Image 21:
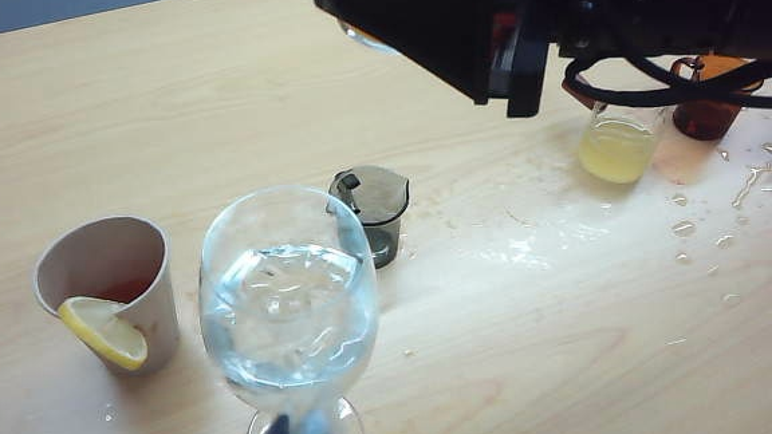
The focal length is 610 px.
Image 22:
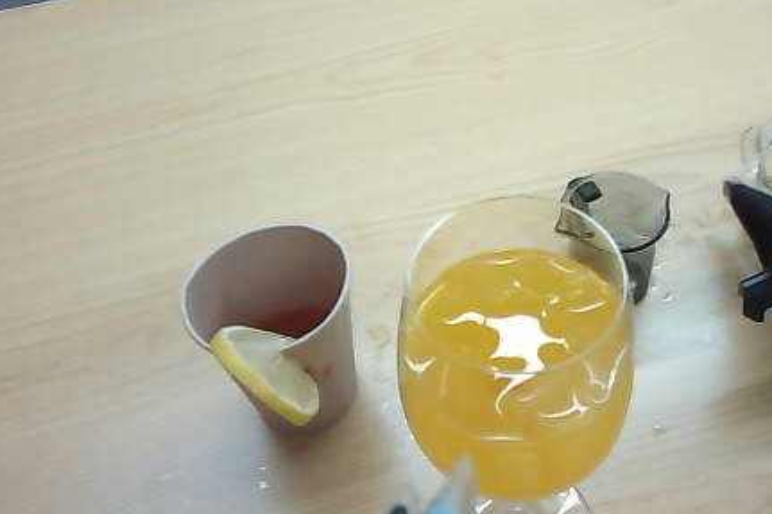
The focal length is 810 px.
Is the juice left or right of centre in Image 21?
Right
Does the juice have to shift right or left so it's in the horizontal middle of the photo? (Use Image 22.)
Left
